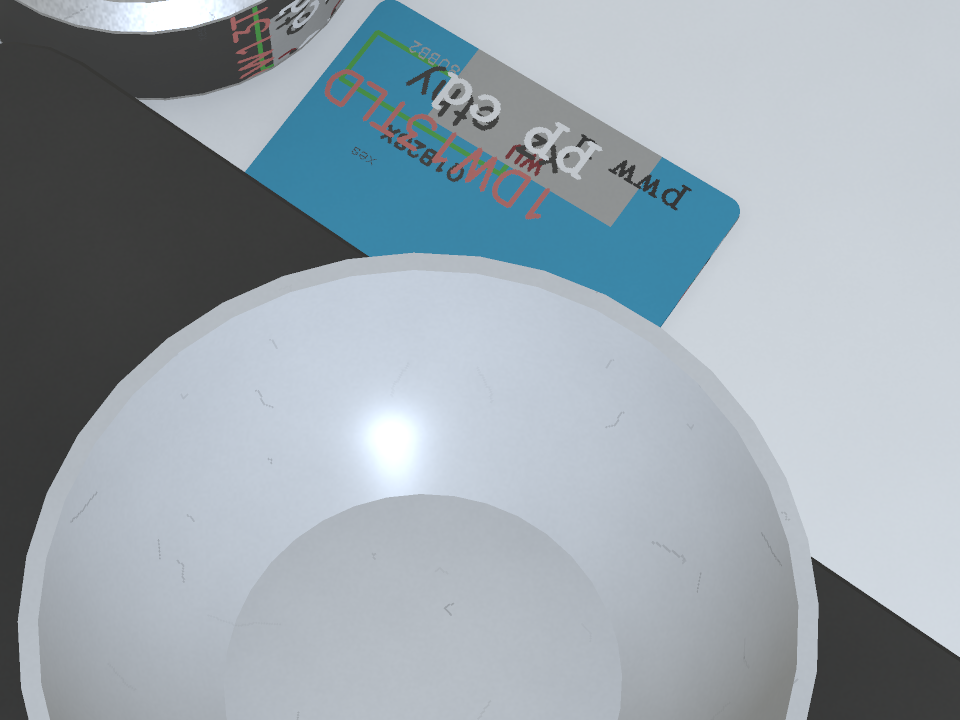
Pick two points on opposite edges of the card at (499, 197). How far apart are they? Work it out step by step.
Real size ~ 8.6 cm
Edge pixels: (313, 87), (678, 302)
Size in pixels = sqrt((678 - 313)**2 + (302 - 87)**2) = 424 px
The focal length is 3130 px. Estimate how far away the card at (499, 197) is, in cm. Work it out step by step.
Distance from the camera = focal length * real size / size in pixels = 3130 * 8.6 / 424 = 63.5 cm
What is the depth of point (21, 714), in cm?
49.4
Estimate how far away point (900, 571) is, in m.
0.582
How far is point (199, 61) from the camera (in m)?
0.607
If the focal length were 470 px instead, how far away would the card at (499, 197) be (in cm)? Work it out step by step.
Distance from the camera = focal length * real size / size in pixels = 470 * 8.6 / 424 = 9.5 cm
